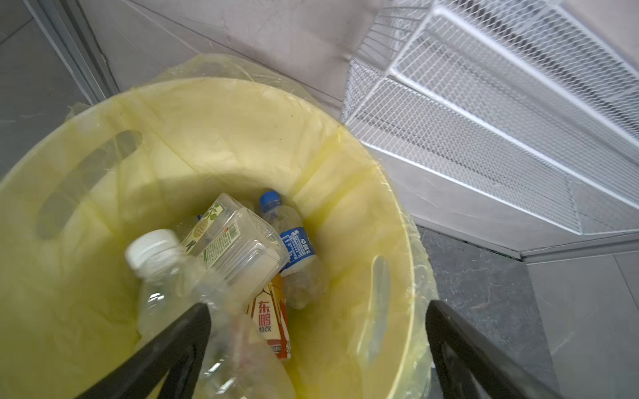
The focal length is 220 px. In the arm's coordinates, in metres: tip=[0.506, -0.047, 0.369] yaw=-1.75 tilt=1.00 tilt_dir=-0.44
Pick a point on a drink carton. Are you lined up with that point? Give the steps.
Drink carton: pixel (268, 318)
Where the gripper would land if lowered vertically: (260, 317)
Gap right in the image: about 0.008 m
Gap up in the image: about -0.001 m
Image right, in the arm's axes = (cos(yaw), sin(yaw)) = (cos(-1.75), sin(-1.75)) = (-0.178, -0.984)
Image up, in the arm's axes = (-sin(yaw), cos(yaw)) = (0.984, -0.178)
Move = gap right * image right + gap up * image up = 0.008 * (-0.178, -0.984) + (-0.001) * (0.984, -0.178) = (-0.002, -0.008) m
Goal = tip + move = (0.506, -0.047) + (-0.002, -0.008) = (0.504, -0.055) m
Length of the move = sqrt((-0.002)^2 + (-0.008)^2) = 0.008 m
Lined up (within 0.02 m)? 0.008 < 0.02, so yes
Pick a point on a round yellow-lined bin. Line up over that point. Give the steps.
Round yellow-lined bin: pixel (225, 138)
Where the gripper would land if lowered vertically: (260, 317)
Gap right in the image: about -0.061 m
Gap up in the image: about 0.158 m
Image right, in the arm's axes = (cos(yaw), sin(yaw)) = (cos(-1.75), sin(-1.75)) = (-0.178, -0.984)
Image up, in the arm's axes = (-sin(yaw), cos(yaw)) = (0.984, -0.178)
Move = gap right * image right + gap up * image up = -0.061 * (-0.178, -0.984) + 0.158 * (0.984, -0.178) = (0.166, 0.032) m
Goal = tip + move = (0.506, -0.047) + (0.166, 0.032) = (0.672, -0.015) m
Length of the move = sqrt(0.166^2 + 0.032^2) = 0.169 m
Lined up to begin with (within 0.02 m)? 0.169 >= 0.02, so no
